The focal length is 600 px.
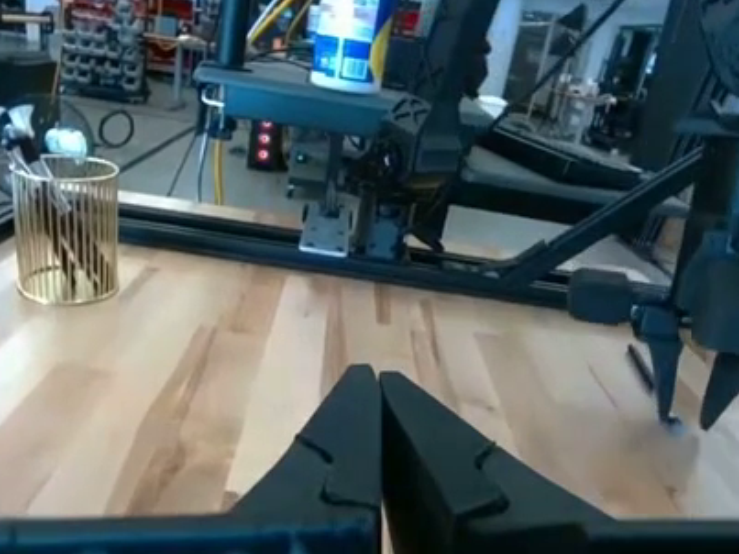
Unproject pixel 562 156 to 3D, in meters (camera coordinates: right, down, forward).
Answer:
(0.304, -0.191, 0.971)

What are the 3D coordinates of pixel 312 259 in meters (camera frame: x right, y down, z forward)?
(-0.059, -0.017, 0.604)

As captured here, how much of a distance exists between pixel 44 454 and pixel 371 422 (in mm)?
288

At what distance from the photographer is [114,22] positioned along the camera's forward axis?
400.8 cm

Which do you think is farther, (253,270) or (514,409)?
(253,270)

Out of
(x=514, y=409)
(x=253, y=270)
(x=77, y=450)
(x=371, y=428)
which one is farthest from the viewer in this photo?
(x=253, y=270)

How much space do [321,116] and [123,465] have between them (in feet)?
2.144

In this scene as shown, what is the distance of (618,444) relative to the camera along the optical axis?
41.0 cm

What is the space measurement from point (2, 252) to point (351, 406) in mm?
542

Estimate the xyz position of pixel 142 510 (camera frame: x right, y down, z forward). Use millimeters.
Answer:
(-111, 114, 278)

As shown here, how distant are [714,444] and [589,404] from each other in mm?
86

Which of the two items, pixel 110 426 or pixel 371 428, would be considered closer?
pixel 371 428

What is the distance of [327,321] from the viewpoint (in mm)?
508

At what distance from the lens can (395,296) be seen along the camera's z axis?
587 mm

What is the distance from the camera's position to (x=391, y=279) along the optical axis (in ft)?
1.998

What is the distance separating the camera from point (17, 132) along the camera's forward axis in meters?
0.432

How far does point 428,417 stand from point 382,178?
1.648 ft

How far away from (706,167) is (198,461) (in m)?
0.354

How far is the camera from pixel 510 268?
0.626 m

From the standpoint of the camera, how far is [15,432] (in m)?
0.310

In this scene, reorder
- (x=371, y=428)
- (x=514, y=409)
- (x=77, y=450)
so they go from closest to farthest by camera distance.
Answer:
1. (x=371, y=428)
2. (x=77, y=450)
3. (x=514, y=409)

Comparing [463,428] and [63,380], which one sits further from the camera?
[63,380]

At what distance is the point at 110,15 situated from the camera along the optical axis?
3.995 m
